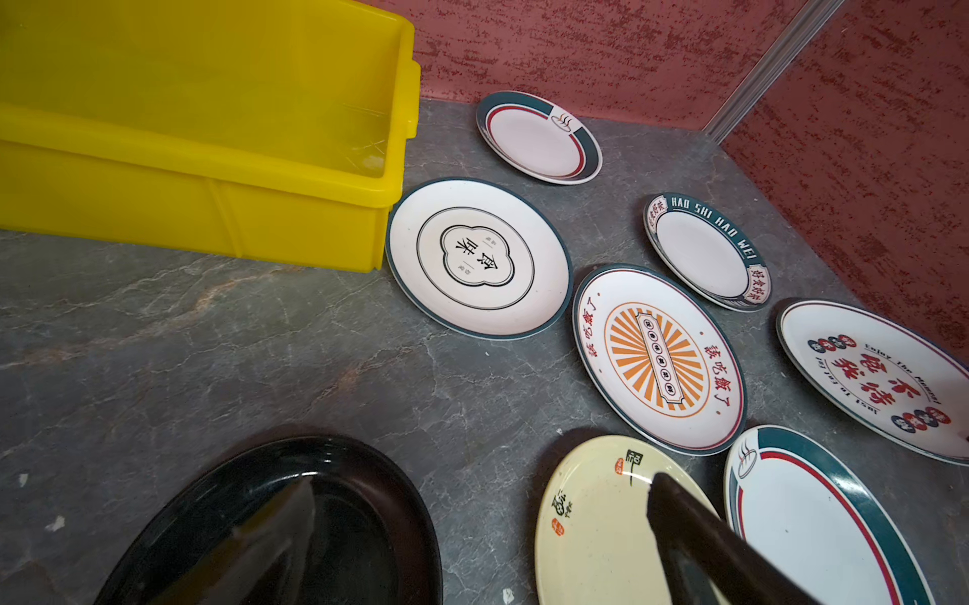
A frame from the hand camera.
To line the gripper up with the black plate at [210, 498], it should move 13.7 cm left and 7.5 cm down.
